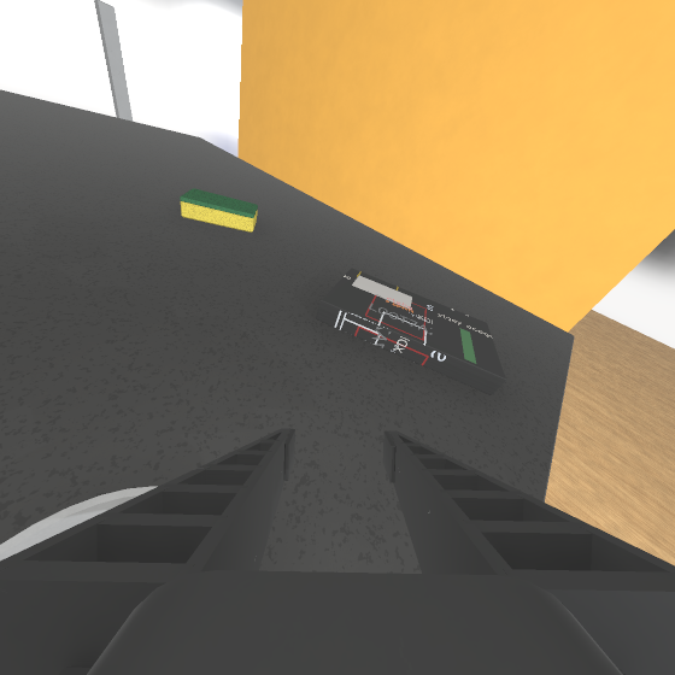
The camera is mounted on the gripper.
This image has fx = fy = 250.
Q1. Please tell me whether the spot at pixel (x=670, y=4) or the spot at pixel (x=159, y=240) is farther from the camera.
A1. The spot at pixel (x=670, y=4)

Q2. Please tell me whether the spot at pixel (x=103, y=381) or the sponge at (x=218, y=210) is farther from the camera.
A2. The sponge at (x=218, y=210)

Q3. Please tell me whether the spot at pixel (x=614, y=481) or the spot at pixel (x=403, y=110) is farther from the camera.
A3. The spot at pixel (x=614, y=481)

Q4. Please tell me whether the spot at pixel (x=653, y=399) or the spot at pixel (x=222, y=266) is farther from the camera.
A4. The spot at pixel (x=653, y=399)

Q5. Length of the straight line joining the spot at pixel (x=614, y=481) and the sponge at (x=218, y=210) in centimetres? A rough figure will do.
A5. 177cm

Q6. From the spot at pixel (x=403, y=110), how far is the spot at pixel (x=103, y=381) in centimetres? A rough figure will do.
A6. 91cm

